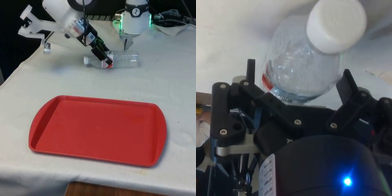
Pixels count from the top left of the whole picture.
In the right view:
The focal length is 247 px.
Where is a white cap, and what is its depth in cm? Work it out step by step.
Location: (336, 24)
Opposite edges: (306, 26), (366, 26)
Size in the image = 366 - 306 = 60 px
Actual size ≈ 3.5 cm
Depth = focal length × actual size / size in the image = 247 × 3.5 / 60 = 14.4 cm
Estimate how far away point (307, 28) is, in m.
0.16
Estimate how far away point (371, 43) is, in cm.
25.6
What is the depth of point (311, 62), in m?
0.17
